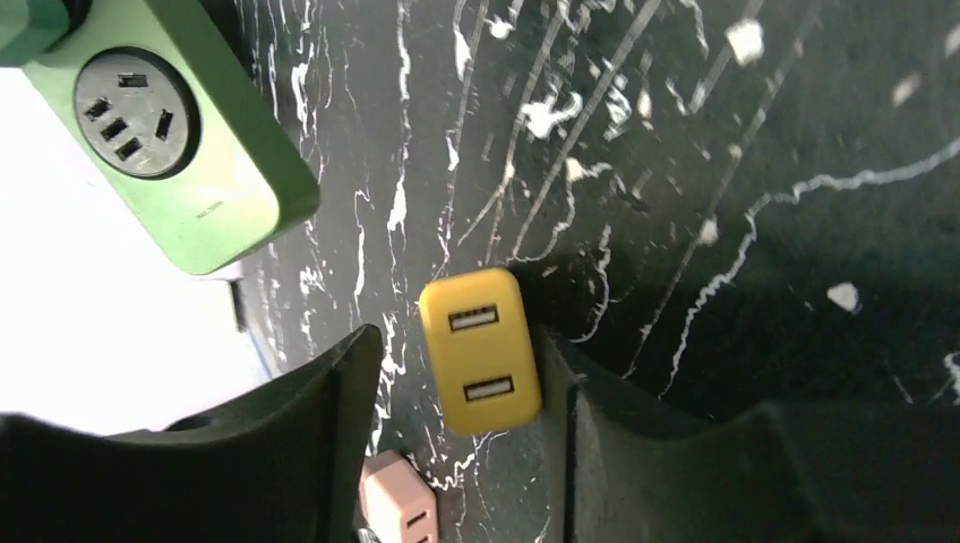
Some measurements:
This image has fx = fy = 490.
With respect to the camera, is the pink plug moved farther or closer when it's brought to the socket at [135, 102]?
closer
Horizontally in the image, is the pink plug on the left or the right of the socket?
right
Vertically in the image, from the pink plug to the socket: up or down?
up
